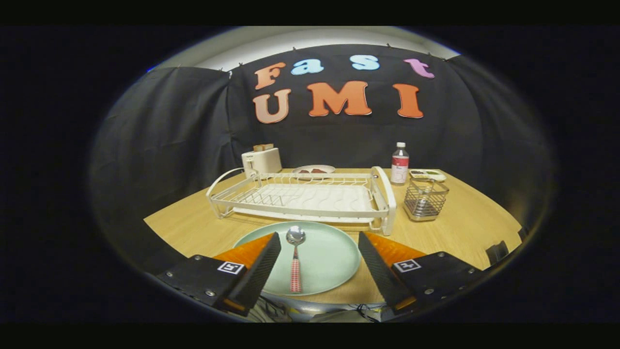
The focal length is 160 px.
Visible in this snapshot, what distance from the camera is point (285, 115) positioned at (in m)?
0.832

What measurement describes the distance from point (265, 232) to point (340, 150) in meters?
0.652

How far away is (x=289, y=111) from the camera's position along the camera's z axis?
81.8 centimetres

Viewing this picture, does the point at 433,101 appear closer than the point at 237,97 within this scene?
Yes

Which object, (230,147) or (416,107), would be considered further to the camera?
(230,147)

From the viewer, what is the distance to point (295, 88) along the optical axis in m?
0.759

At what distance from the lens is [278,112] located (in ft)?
2.745

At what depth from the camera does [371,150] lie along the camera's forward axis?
765 millimetres

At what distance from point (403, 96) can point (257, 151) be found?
806 millimetres

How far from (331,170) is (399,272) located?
26.80 inches

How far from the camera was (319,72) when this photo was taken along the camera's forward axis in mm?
688

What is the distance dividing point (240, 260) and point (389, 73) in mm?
990

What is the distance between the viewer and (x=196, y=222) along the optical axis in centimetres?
34.0

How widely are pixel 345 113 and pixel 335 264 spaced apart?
772 mm

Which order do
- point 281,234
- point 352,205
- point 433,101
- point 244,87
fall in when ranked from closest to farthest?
point 281,234 → point 352,205 → point 433,101 → point 244,87

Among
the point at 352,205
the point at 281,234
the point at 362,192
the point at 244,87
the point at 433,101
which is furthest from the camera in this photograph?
the point at 244,87

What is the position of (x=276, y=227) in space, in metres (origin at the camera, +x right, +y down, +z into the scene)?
(-0.073, 0.104, 0.295)

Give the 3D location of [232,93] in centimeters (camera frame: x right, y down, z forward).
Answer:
(-58.5, -72.0, 86.8)

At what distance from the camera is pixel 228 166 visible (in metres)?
0.995

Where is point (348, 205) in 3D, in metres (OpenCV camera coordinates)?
(0.089, 0.075, 0.404)

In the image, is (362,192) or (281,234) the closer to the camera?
(281,234)

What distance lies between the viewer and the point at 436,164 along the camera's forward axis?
679mm

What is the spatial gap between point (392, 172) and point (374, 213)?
1.113ft
